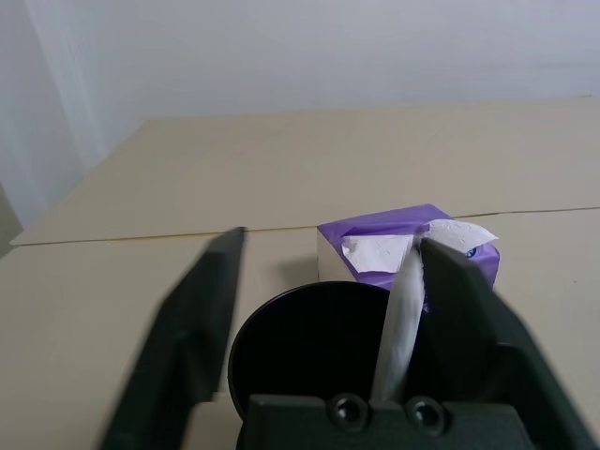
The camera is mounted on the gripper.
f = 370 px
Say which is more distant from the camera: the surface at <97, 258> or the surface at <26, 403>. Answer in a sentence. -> It would be the surface at <97, 258>.
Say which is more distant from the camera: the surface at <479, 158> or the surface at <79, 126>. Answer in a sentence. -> It would be the surface at <79, 126>.
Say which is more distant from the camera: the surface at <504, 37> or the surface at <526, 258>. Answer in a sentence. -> It would be the surface at <504, 37>.
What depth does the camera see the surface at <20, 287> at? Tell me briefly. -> 36.8 centimetres, roughly.
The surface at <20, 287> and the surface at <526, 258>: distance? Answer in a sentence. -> They're about 50.1 centimetres apart.
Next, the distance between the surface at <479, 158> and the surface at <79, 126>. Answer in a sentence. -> They're about 93.5 centimetres apart.
